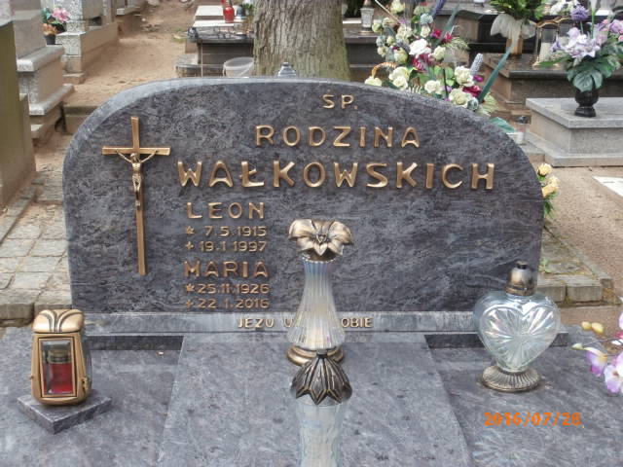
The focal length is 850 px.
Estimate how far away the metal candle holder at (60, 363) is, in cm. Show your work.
Opposite edges: (59, 309), (61, 405)
True size ≈ 17.2 cm
Apparent size = sqrt((61 - 59)^2 + (405 - 309)^2) = 96 px
Distance = focal length * true size / apparent size = 850 * 17.2 / 96 = 152.3 cm
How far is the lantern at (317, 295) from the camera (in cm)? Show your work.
Opposite edges: (305, 218), (304, 363)
True size ≈ 29.0 cm
Apparent size = sqrt((305 - 304)^2 + (363 - 218)^2) = 145 px
Distance = focal length * true size / apparent size = 850 * 29.0 / 145 = 170.0 cm
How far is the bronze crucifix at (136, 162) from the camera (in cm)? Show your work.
Opposite edges: (106, 146), (144, 275)
True size ≈ 27.5 cm
Apparent size = sqrt((144 - 106)^2 + (275 - 146)^2) = 134 px
Distance = focal length * true size / apparent size = 850 * 27.5 / 134 = 174.4 cm
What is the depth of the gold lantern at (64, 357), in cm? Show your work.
Opposite edges: (60, 309), (60, 405)
True size ≈ 17.3 cm
Apparent size = 405 - 309 = 96 px
Distance = focal length * true size / apparent size = 850 * 17.3 / 96 = 153.2 cm
